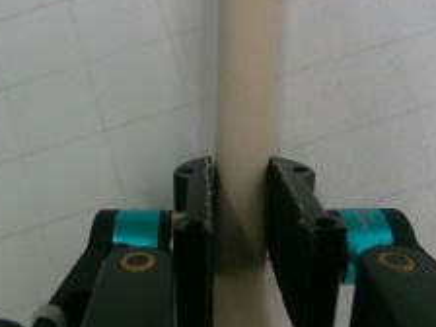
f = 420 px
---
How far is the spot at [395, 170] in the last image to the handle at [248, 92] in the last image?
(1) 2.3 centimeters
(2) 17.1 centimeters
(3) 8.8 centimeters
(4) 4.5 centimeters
4
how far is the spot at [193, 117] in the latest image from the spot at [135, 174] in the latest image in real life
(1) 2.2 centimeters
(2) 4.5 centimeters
1
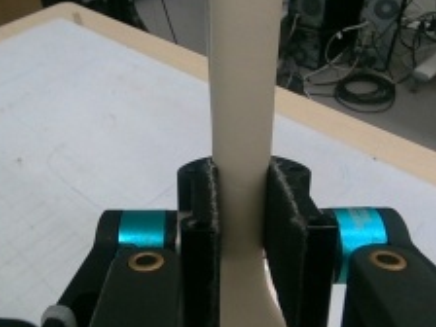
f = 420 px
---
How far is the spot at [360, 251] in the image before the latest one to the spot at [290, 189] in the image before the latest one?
1.7 centimeters
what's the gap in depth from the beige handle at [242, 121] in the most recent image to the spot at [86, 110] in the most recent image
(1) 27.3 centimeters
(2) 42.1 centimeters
2
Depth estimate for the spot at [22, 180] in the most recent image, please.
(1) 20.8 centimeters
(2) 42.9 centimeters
2
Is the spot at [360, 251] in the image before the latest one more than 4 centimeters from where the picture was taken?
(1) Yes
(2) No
1
